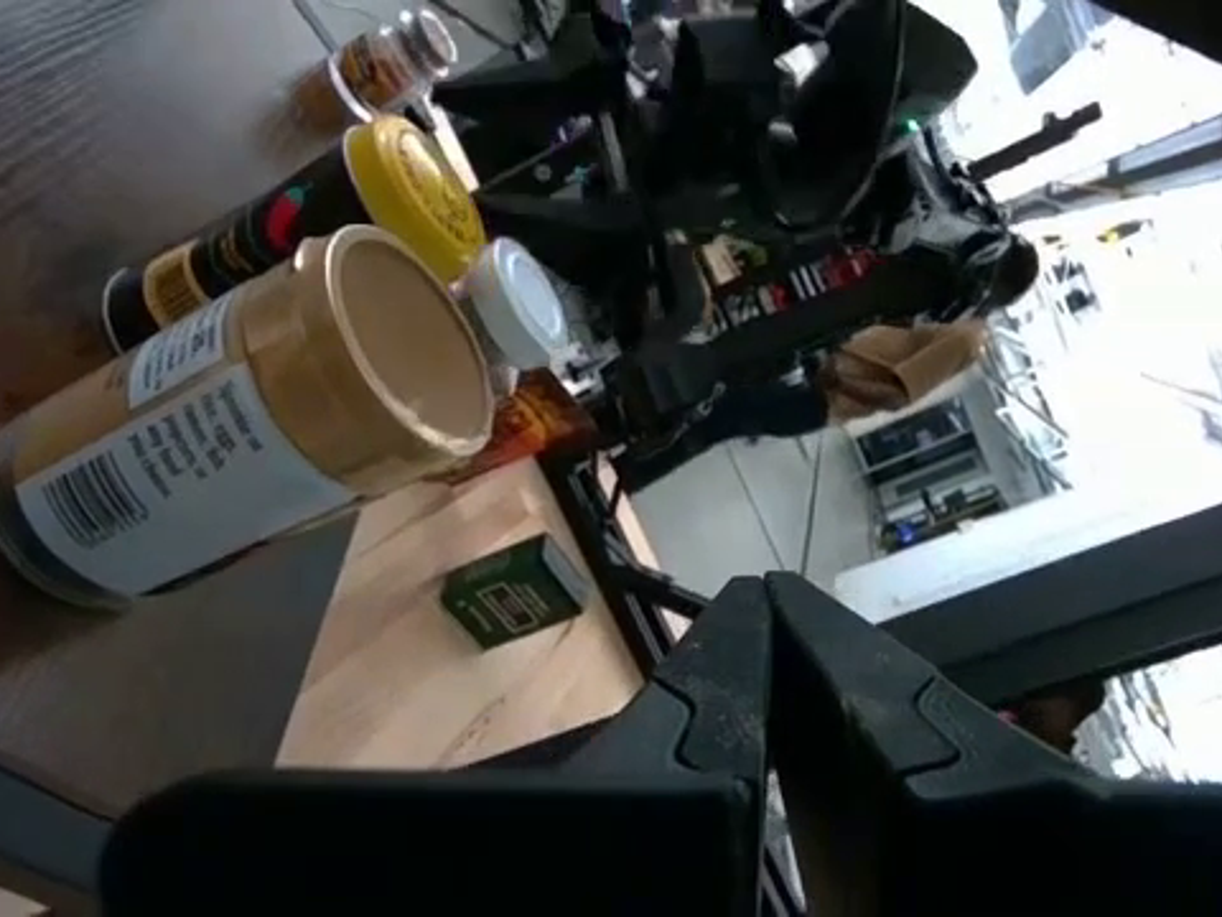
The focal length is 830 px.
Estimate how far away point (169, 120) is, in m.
0.321
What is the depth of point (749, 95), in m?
0.339
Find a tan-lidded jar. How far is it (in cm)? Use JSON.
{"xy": [301, 398], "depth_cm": 17.6}
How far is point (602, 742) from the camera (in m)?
0.063
